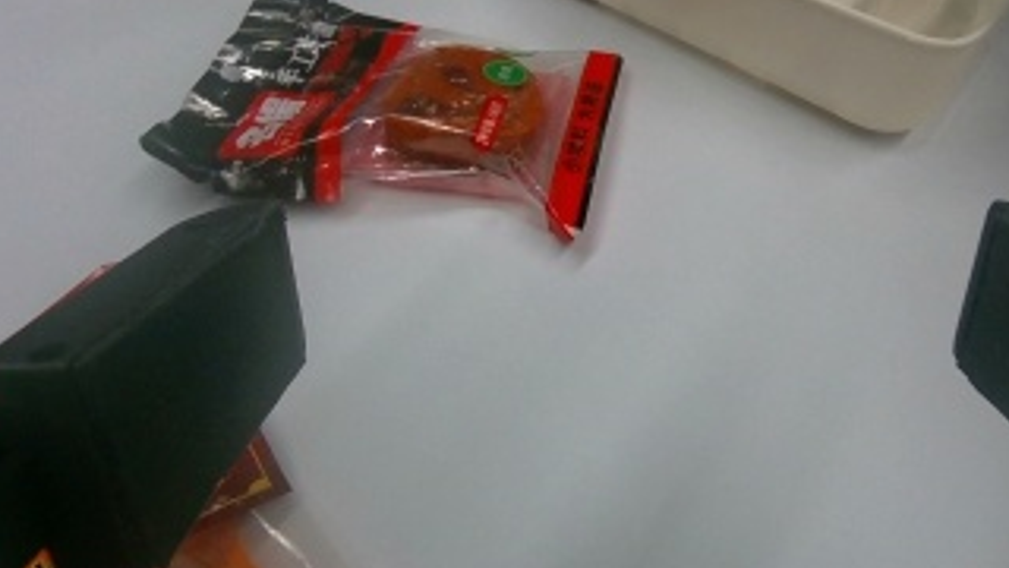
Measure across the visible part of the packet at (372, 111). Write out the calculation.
Physical size ≈ 15.2 cm
Edge pixels: (210, 72), (594, 165)
Size in the image = √((594 - 210)² + (165 - 72)²) = 395 px
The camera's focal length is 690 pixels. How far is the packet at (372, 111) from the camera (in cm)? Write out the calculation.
Depth = focal length · physical size / size in the image = 690 · 15.2 / 395 = 26.6 cm
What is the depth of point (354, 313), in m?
0.215
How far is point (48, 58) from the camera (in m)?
0.281
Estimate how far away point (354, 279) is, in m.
0.223
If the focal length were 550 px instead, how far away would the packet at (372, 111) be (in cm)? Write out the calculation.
Depth = focal length · physical size / size in the image = 550 · 15.2 / 395 = 21.2 cm
